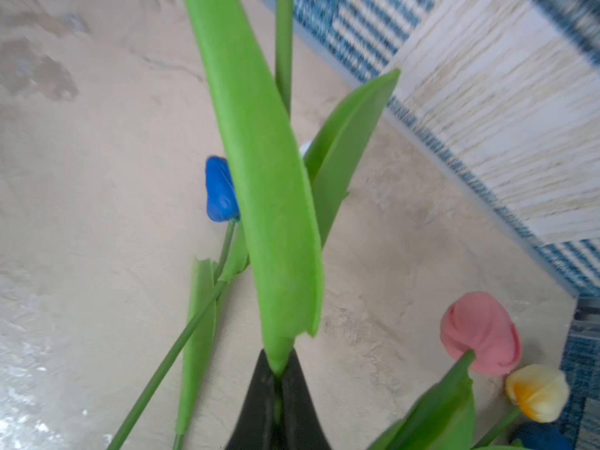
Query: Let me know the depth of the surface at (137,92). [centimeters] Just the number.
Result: 18.8
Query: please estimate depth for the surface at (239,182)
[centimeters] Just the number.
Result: 6.1
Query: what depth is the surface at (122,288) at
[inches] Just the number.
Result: 6.4
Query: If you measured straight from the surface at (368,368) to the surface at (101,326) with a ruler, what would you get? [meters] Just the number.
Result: 0.196
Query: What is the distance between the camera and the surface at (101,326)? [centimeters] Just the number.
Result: 15.5
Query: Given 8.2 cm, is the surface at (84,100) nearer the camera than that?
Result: Nope
